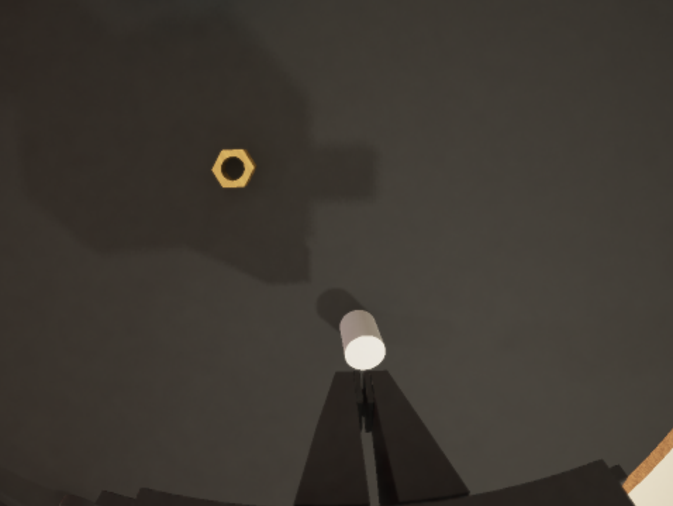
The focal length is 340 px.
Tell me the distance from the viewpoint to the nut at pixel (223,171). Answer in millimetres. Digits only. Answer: 140
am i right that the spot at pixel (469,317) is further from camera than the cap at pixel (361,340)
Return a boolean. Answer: true
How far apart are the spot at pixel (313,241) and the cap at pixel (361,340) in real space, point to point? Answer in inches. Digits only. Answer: 2.0
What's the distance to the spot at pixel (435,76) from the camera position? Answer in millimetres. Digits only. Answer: 139
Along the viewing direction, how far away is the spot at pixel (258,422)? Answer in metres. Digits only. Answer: 0.187
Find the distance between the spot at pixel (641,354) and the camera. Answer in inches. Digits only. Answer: 8.2
